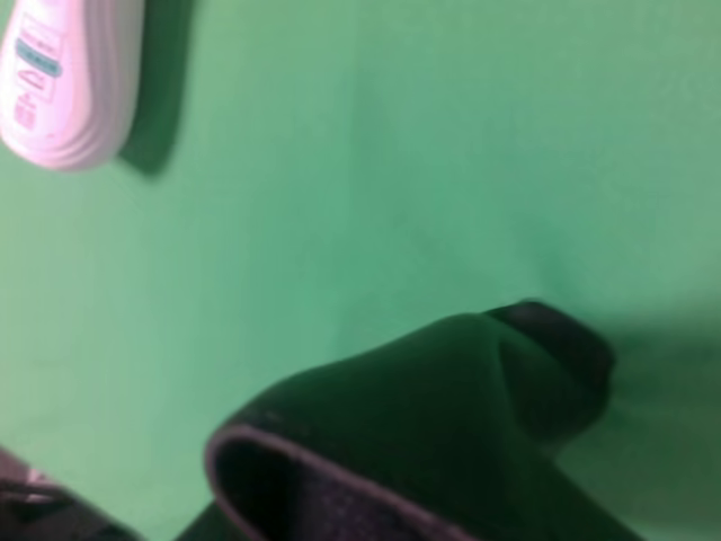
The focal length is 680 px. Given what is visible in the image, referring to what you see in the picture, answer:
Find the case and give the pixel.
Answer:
(427, 438)

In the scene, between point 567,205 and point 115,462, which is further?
point 115,462

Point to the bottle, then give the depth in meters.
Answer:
(63, 80), 0.214 meters

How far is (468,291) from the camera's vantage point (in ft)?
0.719

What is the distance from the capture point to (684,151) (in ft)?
0.593

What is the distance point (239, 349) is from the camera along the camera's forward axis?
26.8 centimetres

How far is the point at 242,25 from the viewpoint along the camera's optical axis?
0.219 meters

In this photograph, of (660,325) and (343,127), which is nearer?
(660,325)

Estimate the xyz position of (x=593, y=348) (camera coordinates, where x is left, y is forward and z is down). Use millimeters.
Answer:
(-67, 194, 21)

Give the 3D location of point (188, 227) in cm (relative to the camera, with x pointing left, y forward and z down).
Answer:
(6.4, 25.7, -1.8)

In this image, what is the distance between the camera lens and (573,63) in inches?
7.28

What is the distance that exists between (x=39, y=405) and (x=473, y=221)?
0.243 metres

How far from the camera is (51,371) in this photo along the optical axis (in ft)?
1.061

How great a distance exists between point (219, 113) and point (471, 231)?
96 mm

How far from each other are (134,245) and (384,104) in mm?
122

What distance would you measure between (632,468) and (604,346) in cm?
4.8

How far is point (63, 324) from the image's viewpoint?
1.010 ft

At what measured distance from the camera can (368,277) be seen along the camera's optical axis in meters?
0.232
